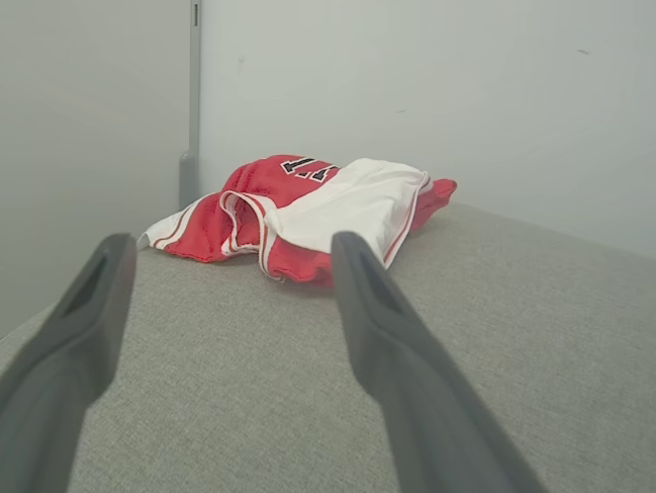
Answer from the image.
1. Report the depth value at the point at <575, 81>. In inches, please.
25.8 inches.
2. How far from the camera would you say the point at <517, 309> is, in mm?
393 millimetres.
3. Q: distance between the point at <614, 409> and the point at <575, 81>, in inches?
18.9 inches.
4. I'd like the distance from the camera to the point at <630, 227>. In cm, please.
69.5 centimetres.
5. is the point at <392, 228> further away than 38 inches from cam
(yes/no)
No.
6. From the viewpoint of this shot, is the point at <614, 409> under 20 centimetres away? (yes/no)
No.
